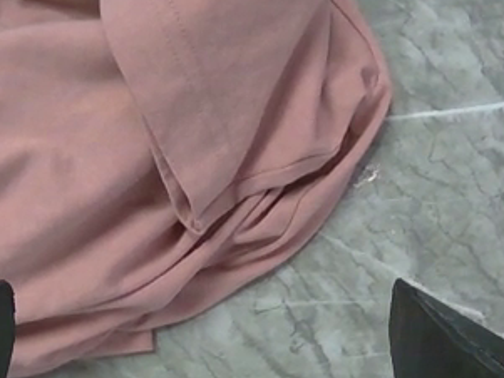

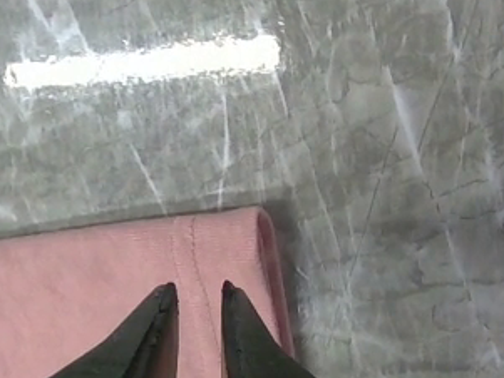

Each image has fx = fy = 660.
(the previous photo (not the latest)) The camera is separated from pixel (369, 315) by 0.264 m.
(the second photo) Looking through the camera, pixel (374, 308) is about 0.175 m away.
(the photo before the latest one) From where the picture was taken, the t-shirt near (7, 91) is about 0.235 m away.
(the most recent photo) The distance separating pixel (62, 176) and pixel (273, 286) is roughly 0.073 m.
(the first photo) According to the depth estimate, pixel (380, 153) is 0.277 m from the camera.
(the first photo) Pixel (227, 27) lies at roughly 0.225 m from the camera.
